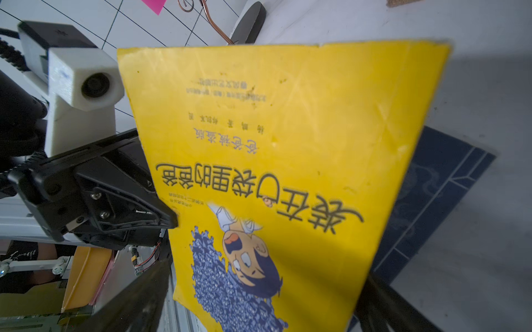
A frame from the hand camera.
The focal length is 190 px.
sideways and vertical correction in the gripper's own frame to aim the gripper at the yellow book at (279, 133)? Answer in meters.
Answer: right by 0.008 meters / up by 0.065 meters
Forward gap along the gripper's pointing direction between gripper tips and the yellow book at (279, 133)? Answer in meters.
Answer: ~0.011 meters
